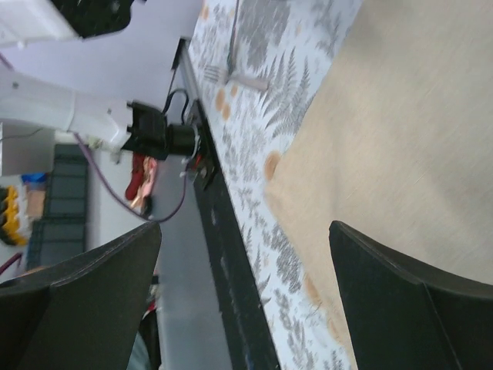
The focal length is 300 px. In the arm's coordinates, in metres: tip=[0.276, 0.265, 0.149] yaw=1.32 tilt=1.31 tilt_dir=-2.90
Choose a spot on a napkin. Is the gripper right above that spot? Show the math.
Napkin: at (400, 131)
Where the gripper would land: (406, 228)
Offset right in the image ≈ 0.002 m
Offset up in the image ≈ 0.071 m
Image right, in the arm's axes = (cos(yaw), sin(yaw)) = (cos(1.32), sin(1.32)) = (0.248, 0.969)
Image up, in the arm's axes = (-sin(yaw), cos(yaw)) = (-0.969, 0.248)
Move = offset right × image right + offset up × image up = 0.002 × (0.248, 0.969) + 0.071 × (-0.969, 0.248) = (-0.068, 0.020) m
Target = tip + move = (0.276, 0.265) + (-0.068, 0.020) = (0.208, 0.285) m
Length of the move = √((-0.068)² + 0.020²) = 0.071 m
Lined up (within 0.02 m)? 0.071 ≥ 0.02, so no
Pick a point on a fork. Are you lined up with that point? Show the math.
Fork: at (253, 82)
Where the gripper would land: (406, 228)
Offset right in the image ≈ -0.208 m
Offset up in the image ≈ 0.204 m
Image right, in the arm's axes = (cos(yaw), sin(yaw)) = (cos(1.32), sin(1.32)) = (0.248, 0.969)
Image up, in the arm's axes = (-sin(yaw), cos(yaw)) = (-0.969, 0.248)
Move = offset right × image right + offset up × image up = -0.208 × (0.248, 0.969) + 0.204 × (-0.969, 0.248) = (-0.249, -0.151) m
Target = tip + move = (0.276, 0.265) + (-0.249, -0.151) = (0.027, 0.114) m
Length of the move = √((-0.249)² + (-0.151)²) = 0.291 m
Lined up (within 0.02 m)? 0.291 ≥ 0.02, so no
